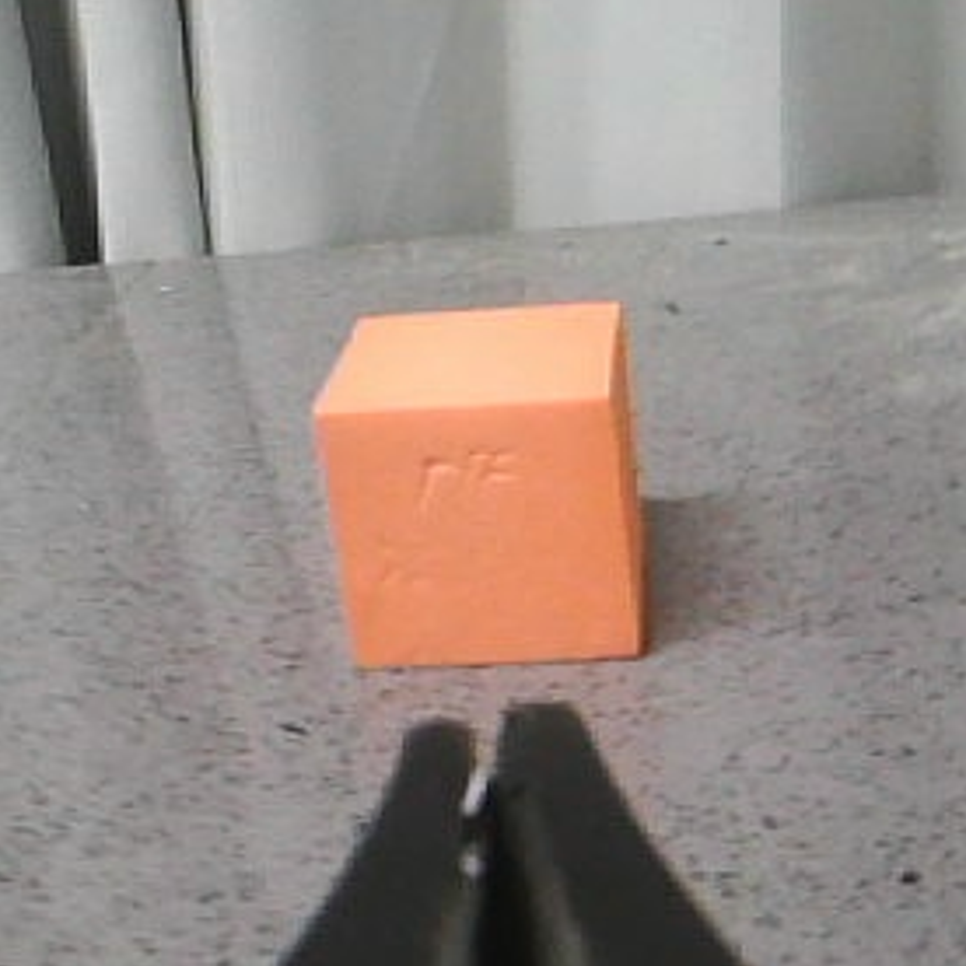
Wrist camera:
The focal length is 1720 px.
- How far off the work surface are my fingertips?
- about 0.111 m
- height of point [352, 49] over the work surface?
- about 0.076 m
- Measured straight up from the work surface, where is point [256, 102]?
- about 0.061 m
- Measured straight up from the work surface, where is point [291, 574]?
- about 0.000 m
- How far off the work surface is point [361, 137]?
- about 0.041 m
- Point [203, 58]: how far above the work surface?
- about 0.079 m
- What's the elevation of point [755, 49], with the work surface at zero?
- about 0.062 m
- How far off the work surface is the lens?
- about 0.181 m
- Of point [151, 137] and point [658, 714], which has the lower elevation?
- point [658, 714]
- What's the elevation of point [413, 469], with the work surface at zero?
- about 0.046 m
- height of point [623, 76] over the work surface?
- about 0.056 m
